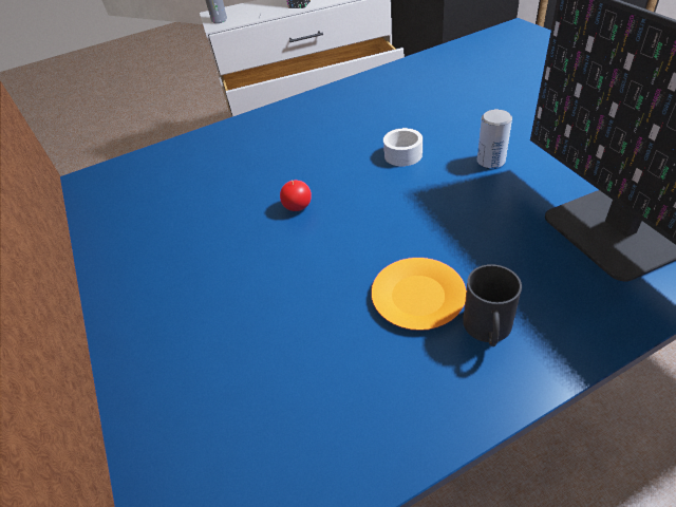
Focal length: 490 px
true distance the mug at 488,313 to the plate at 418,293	6.5 inches
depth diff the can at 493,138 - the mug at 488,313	12.8 inches
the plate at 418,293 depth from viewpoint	35.8 inches
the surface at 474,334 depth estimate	32.4 inches
